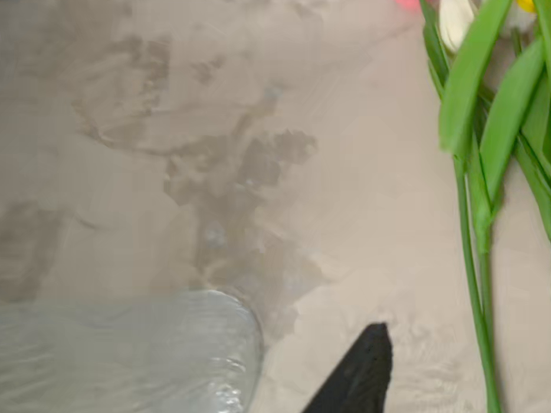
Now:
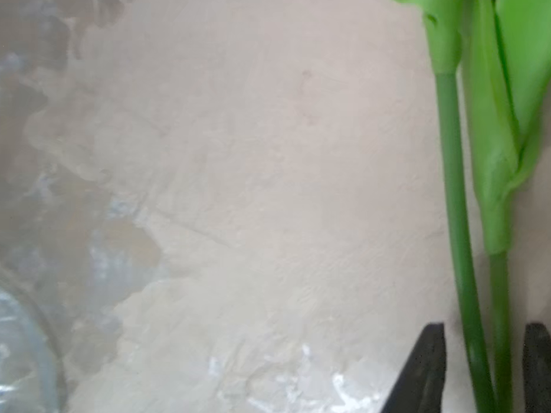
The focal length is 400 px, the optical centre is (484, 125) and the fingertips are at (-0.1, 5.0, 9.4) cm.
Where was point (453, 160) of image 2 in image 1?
[464, 215]
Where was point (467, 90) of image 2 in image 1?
[469, 183]
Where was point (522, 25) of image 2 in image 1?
[490, 156]
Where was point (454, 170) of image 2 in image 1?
[464, 219]
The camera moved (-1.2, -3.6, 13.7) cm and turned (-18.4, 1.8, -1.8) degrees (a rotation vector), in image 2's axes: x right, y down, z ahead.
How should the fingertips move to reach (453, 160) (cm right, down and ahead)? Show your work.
In image 1: (464, 215)
Lens distortion: small, but non-square pixels can throw off triangulation
Depth ≈ 10.1 cm
Right of the camera = (x - centre x) * depth / focal length = (453 - 484) * 10.1 / 400 = -0.8 cm
Down from the camera = (y - centre y) * depth / focal length = (160 - 125) * 10.1 / 400 = 0.9 cm
From the fingertips = (right, down, depth) - fingertips = (-0.8, 0.9, 10.1) - (-0.1, 5.0, 9.4) = (-0.7, -4.1, 0.7) cm
Between the fingers? no
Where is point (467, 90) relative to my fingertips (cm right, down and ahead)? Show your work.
In image 1: (469, 183)
Lens distortion: small, but non-square pixels can throw off triangulation
Depth ≈ 9.8 cm
Right of the camera = (x - centre x) * depth / focal length = (467 - 484) * 9.8 / 400 = -0.4 cm
Down from the camera = (y - centre y) * depth / focal length = (90 - 125) * 9.8 / 400 = -0.9 cm
From the fingertips = (right, down, depth) - fingertips = (-0.4, -0.9, 9.8) - (-0.1, 5.0, 9.4) = (-0.3, -5.9, 0.4) cm
Between the fingers? no
